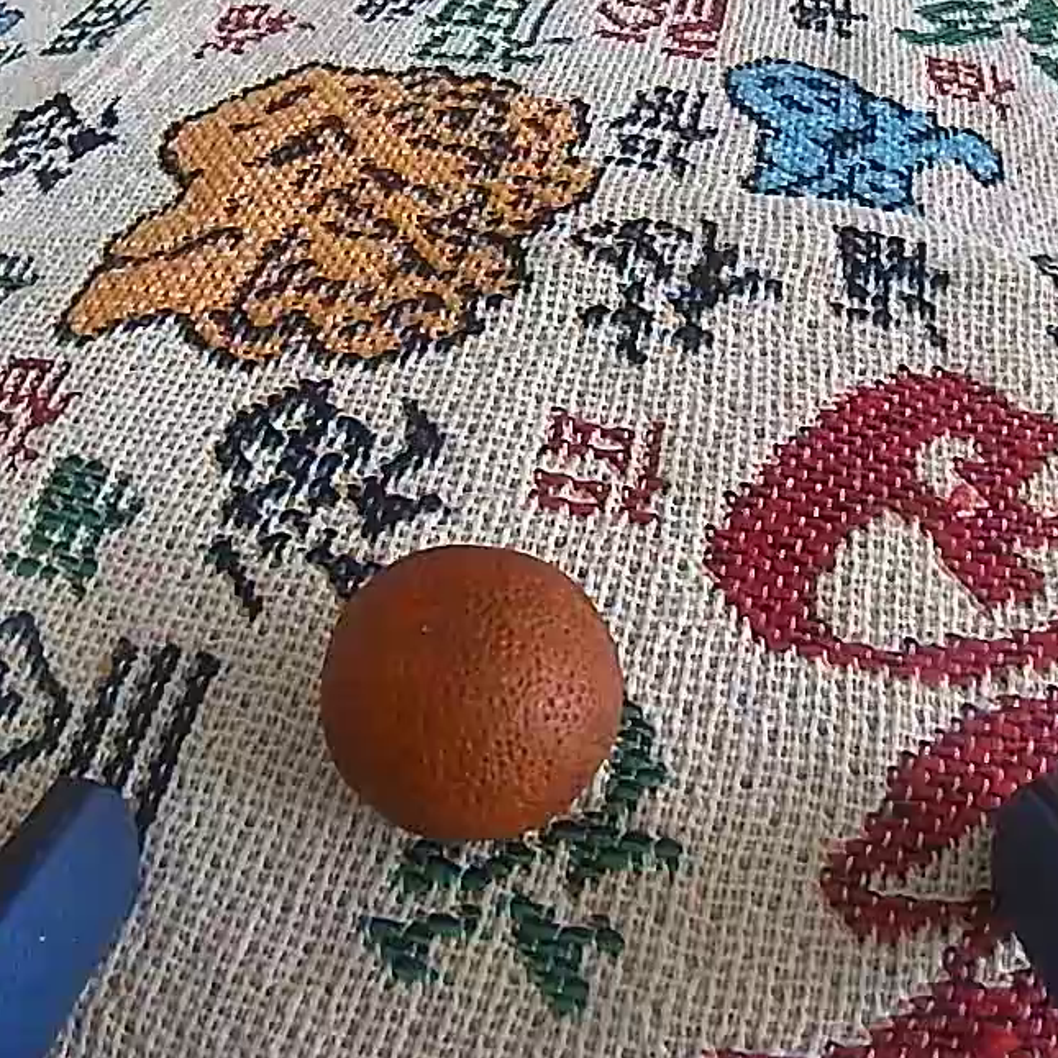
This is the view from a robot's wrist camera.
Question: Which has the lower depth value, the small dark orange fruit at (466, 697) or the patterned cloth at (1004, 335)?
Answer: Closer: the small dark orange fruit

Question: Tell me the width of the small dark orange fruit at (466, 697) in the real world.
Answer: About 30 mm, judging by the image.

